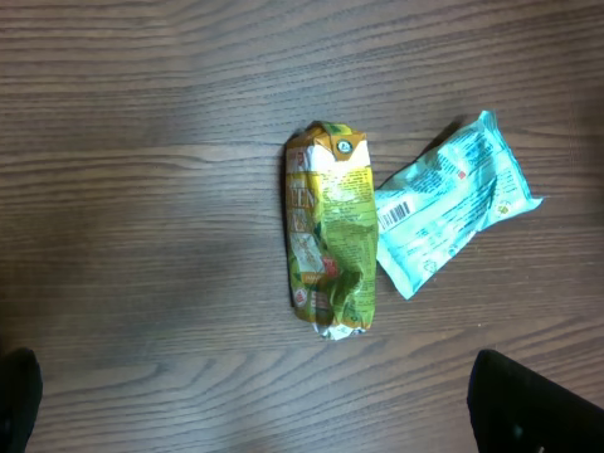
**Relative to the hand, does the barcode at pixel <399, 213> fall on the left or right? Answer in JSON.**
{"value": "right"}

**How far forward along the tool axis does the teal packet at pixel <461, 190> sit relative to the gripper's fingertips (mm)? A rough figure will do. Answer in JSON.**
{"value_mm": 207}

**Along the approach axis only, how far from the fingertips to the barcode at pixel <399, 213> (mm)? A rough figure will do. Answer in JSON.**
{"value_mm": 198}

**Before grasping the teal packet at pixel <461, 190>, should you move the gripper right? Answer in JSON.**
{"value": true}

